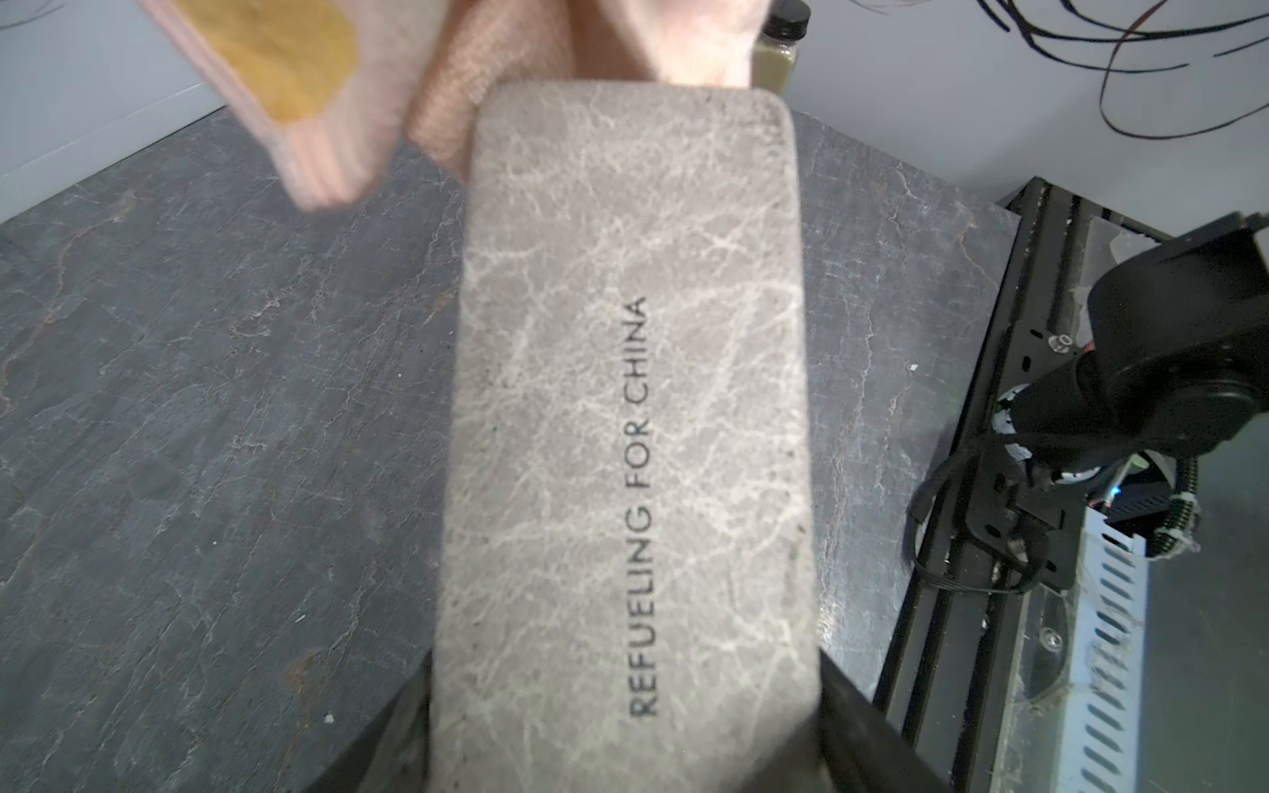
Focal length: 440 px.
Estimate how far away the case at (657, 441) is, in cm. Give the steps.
Real size ≈ 6.3 cm
Edge pixels: (452, 436), (808, 445)
Size in the image = √((808 − 452)² + (445 − 436)²) = 356 px
Depth = focal length × real size ÷ size in the image = 440 × 6.3 ÷ 356 = 7.8 cm
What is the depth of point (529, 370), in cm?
8.0
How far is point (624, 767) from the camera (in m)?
0.069
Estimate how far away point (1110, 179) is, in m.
0.448
